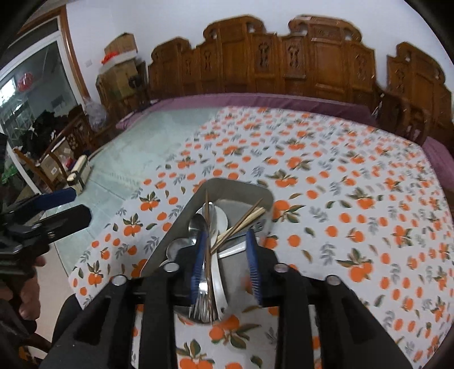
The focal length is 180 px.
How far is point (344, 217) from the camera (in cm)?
24.8
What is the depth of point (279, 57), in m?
0.908
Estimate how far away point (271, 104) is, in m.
0.921
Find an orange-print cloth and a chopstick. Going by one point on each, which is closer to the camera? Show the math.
Orange-print cloth: pixel (361, 212), depth ≈ 24.5 cm
Chopstick: pixel (248, 213), depth ≈ 27.5 cm
Compare the depths: 24.5 < 27.5
Closer: orange-print cloth
